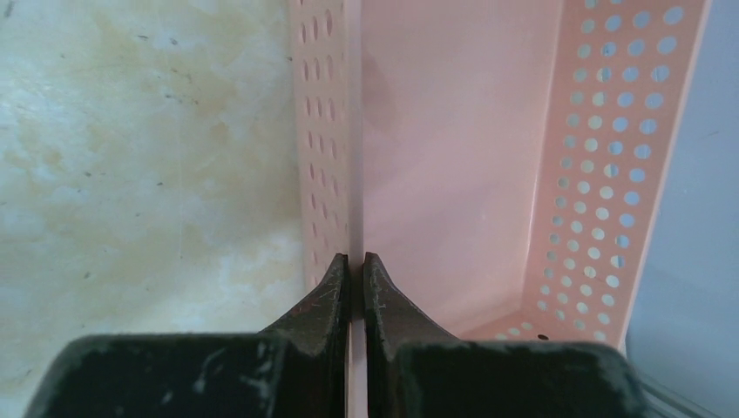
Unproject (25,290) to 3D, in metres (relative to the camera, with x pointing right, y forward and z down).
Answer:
(-0.155, 0.167, 0.035)

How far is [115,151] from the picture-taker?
0.559ft

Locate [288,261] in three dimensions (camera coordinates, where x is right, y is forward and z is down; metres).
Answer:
(-0.048, 0.221, 0.029)

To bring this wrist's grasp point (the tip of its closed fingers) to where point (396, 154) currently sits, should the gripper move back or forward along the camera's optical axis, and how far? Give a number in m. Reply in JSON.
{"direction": "forward", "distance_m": 0.068}

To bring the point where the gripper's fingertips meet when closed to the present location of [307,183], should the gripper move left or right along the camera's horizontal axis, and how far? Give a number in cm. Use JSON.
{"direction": "left", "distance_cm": 2.6}

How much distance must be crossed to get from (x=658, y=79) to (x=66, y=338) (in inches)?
13.19

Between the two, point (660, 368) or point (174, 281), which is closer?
point (174, 281)

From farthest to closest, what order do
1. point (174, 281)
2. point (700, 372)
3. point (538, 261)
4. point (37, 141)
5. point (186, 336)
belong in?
point (700, 372)
point (538, 261)
point (174, 281)
point (37, 141)
point (186, 336)

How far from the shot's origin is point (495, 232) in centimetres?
27.5

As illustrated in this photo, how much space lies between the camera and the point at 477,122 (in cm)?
24.0

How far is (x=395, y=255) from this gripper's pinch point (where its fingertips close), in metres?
0.088

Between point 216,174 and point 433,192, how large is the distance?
0.127m

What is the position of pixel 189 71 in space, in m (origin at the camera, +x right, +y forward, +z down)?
(-0.085, 0.176, -0.066)

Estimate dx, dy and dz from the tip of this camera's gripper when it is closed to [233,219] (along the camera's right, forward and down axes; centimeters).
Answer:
(-6.9, 5.3, -1.6)

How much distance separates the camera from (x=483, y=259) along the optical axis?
0.904 feet

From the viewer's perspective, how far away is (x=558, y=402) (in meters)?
0.030

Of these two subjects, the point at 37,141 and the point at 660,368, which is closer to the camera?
the point at 37,141

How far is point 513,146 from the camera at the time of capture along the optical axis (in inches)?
10.32

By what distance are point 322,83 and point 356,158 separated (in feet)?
0.125

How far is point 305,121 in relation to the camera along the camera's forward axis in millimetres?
172

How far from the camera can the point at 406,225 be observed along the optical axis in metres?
0.233

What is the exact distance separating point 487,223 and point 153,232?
0.208 meters

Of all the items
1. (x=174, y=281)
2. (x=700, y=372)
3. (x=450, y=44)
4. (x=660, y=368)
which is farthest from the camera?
(x=660, y=368)

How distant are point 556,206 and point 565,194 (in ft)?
0.038

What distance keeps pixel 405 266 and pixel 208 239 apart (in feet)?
0.387

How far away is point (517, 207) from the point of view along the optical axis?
0.280 metres

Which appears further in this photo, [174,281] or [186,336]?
[174,281]
